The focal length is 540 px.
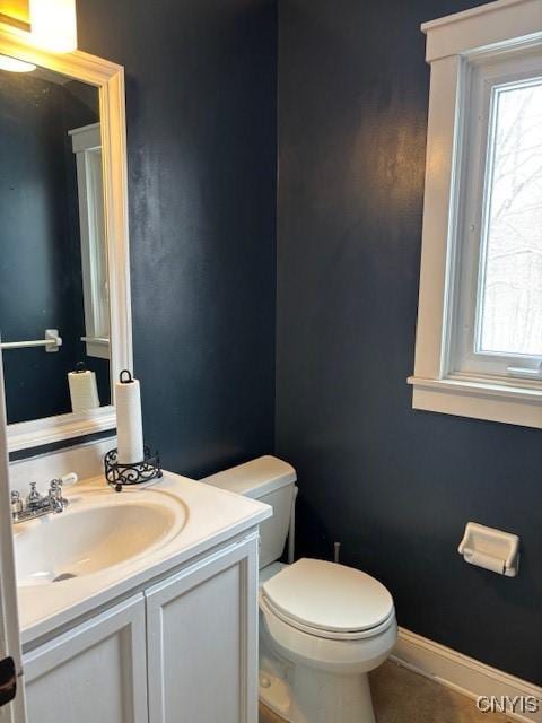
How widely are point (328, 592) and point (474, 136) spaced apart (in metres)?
1.52

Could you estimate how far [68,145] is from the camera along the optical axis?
4.88 ft

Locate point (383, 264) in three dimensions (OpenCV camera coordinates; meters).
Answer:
(0.40, -0.34, 1.90)

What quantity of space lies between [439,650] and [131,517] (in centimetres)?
124

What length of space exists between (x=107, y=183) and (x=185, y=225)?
32 cm

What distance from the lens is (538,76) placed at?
1.60m

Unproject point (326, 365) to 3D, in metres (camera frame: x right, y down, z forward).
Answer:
(0.22, 0.02, 2.10)

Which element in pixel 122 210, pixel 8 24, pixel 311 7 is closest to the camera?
pixel 8 24

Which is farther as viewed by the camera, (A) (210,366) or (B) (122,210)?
(A) (210,366)

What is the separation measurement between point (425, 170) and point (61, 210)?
114 cm

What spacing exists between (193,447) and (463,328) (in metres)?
1.03

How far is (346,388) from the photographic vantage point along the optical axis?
2059mm

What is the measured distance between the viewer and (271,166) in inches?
83.7

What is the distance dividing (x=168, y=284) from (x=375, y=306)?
74cm

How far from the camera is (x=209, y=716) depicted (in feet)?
4.41

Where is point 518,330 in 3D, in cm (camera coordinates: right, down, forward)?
(80, -10, 173)

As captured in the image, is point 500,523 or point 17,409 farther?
point 500,523

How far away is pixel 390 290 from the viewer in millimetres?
1900

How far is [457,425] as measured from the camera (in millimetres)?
1790

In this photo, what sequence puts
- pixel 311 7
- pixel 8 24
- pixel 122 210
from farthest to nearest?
pixel 311 7 > pixel 122 210 > pixel 8 24

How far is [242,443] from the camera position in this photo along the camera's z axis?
7.04 ft

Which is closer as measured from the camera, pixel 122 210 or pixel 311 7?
pixel 122 210

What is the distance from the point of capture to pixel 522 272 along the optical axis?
170 cm
